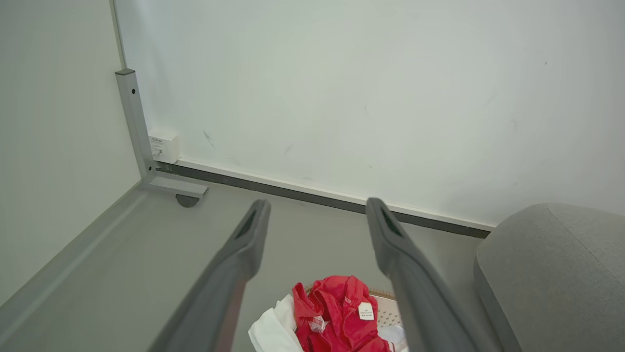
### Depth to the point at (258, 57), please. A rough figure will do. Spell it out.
Twenty-five inches

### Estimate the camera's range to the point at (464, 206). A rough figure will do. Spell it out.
Thirty-three inches

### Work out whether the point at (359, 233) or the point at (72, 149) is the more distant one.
The point at (359, 233)

